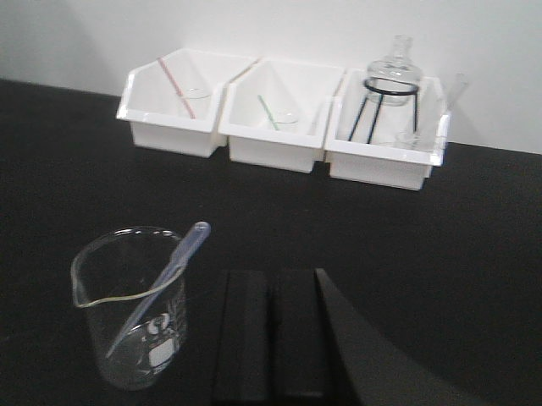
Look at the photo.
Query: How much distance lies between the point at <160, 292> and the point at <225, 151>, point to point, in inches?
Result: Just about 17 inches.
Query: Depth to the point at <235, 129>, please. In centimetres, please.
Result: Depth: 60 centimetres.
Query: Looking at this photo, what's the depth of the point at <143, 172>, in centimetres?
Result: It's roughly 60 centimetres from the lens.
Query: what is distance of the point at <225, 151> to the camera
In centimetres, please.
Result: I'd say 67 centimetres.
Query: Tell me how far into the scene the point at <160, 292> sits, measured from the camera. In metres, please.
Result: It's 0.26 metres away.
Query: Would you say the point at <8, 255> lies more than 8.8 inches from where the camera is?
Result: Yes
